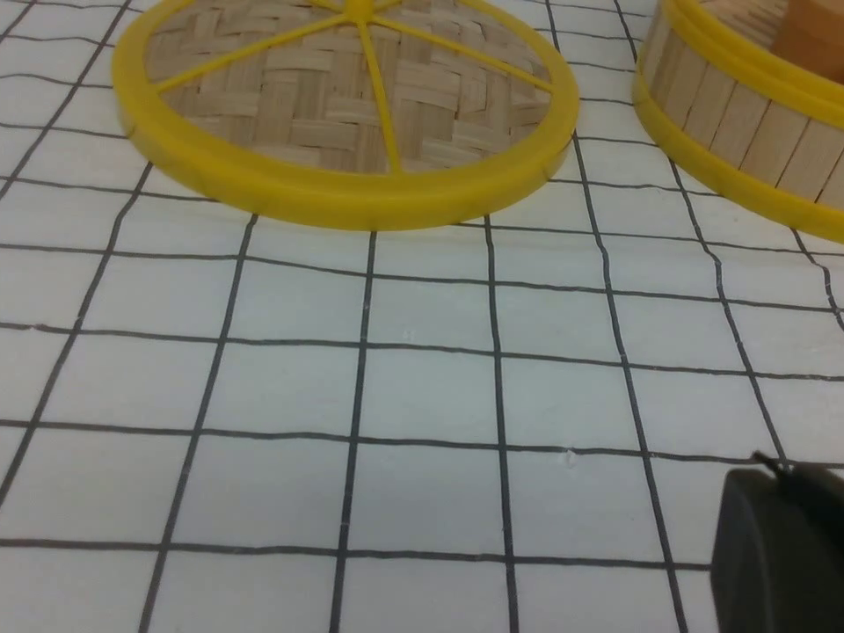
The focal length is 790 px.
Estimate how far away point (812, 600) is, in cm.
8.5
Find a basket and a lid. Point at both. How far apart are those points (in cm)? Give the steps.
Basket: pixel (782, 132), depth ≈ 35.9 cm
Lid: pixel (346, 98), depth ≈ 36.0 cm
Gap in the image plane ≈ 19.7 cm
Depth gap = 36.0 - 35.9 = 0.1 cm
Distance = √(gap in the image plane² + depth gap²) = √(19.7² + 0.1²) = 19.7 cm
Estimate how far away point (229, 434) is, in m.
0.258
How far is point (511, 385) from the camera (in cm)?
28.9
